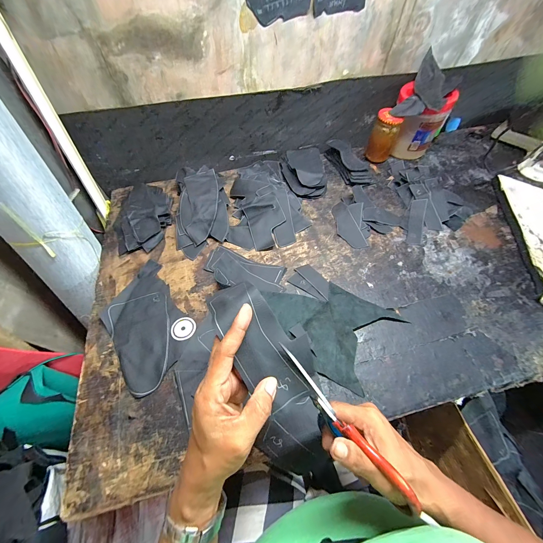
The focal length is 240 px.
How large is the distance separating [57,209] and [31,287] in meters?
0.260

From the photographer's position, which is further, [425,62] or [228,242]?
[425,62]

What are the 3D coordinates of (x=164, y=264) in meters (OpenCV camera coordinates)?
(-0.213, -0.014, 0.484)

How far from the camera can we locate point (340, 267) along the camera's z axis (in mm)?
477

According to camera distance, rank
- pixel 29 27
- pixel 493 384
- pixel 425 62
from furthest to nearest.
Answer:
pixel 425 62
pixel 29 27
pixel 493 384

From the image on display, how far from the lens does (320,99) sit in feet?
1.954

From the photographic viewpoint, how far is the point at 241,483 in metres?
0.342

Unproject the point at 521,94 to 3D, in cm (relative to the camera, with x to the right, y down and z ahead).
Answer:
(63.6, -45.0, 61.9)

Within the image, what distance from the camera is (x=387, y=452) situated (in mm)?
228

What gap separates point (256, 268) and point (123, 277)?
0.257 meters

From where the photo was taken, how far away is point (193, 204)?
1.687 ft

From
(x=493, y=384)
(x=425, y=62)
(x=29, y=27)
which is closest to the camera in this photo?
(x=493, y=384)

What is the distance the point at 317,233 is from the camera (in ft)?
1.720

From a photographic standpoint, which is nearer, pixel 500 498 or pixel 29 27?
pixel 500 498

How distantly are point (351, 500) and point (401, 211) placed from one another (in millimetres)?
525

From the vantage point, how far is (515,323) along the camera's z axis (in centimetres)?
41.0

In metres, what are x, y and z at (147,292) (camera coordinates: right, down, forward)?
(-0.228, 0.039, 0.449)

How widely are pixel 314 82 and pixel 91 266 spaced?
2.113 ft

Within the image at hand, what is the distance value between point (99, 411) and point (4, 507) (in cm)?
19.5

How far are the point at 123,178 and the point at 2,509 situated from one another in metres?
0.672

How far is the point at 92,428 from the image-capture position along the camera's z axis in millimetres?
334

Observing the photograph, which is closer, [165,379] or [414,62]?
[165,379]

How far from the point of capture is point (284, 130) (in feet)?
2.120
